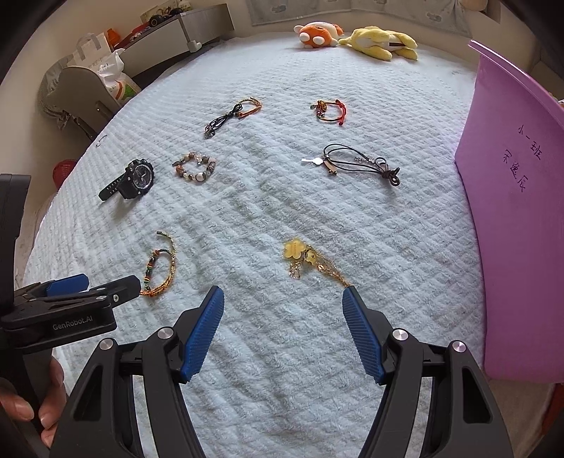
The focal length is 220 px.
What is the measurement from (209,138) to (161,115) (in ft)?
0.812

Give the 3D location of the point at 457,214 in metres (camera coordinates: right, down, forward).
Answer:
(0.202, -0.030, 0.191)

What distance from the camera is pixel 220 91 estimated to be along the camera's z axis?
395mm

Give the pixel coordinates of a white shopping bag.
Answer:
(105,67)

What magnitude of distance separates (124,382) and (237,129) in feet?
1.109

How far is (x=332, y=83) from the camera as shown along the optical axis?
1.146 feet

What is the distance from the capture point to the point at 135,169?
25.4cm

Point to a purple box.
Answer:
(518, 211)

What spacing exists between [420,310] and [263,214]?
179mm

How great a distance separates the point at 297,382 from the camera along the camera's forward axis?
147 millimetres

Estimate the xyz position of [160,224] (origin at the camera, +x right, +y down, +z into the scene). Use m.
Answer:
(-0.152, -0.020, 0.238)

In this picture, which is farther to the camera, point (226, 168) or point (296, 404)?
point (226, 168)

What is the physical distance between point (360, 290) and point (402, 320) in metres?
0.047

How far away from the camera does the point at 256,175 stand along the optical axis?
0.247 m

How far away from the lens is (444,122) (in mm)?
266

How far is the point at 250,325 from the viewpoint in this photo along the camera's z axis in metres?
0.174

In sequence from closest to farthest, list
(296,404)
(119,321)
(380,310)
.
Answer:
(296,404), (380,310), (119,321)

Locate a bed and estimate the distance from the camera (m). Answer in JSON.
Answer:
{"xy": [282, 369], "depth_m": 0.153}

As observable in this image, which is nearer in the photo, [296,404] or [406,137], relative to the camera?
[296,404]

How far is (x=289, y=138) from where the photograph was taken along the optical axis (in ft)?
0.890

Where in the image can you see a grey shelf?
[190,25]

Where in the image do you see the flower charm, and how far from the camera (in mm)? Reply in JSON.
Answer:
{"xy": [310, 259], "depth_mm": 193}
